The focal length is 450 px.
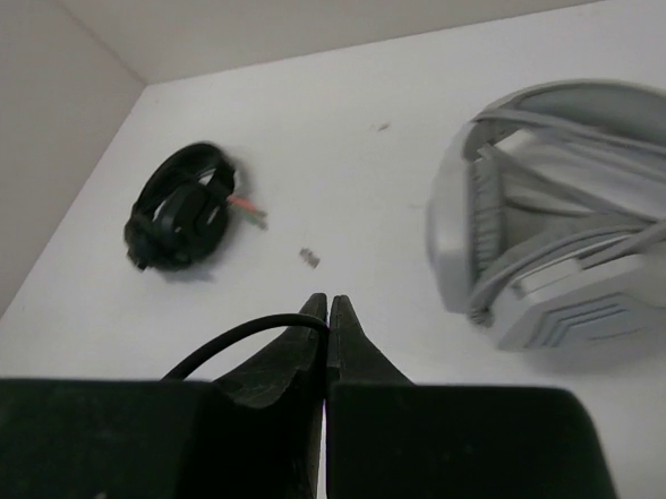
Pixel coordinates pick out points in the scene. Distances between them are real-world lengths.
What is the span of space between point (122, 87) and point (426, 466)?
94.3 centimetres

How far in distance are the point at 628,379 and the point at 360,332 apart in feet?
0.821

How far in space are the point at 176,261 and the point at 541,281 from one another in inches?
15.37

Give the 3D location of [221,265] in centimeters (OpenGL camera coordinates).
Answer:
(-12.7, -1.8, -50.9)

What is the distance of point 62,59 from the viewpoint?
742 millimetres

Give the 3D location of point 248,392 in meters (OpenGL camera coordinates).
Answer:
(-0.013, -0.023, -0.071)

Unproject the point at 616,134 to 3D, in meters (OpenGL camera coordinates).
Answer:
(0.195, 0.079, -0.296)

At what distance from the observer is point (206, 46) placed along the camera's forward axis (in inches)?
27.34

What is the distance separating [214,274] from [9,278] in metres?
0.430

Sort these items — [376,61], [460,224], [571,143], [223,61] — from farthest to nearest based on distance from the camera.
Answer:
1. [223,61]
2. [376,61]
3. [571,143]
4. [460,224]

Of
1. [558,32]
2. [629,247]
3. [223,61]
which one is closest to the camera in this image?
[629,247]

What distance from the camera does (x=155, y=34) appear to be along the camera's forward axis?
70.9 centimetres

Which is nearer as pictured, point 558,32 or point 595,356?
point 595,356

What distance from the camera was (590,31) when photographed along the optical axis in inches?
16.16

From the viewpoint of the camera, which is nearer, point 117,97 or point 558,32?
point 558,32

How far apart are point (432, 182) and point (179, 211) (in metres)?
0.267

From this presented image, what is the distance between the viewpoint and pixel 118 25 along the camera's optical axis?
723mm

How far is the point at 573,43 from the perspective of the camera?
41.2 centimetres

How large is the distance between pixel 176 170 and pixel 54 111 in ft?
1.007

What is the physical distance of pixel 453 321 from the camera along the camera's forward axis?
345mm

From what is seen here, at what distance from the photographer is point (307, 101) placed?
0.578 metres

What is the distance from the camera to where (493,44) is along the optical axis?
0.463 meters

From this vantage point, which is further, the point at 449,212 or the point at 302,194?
the point at 302,194
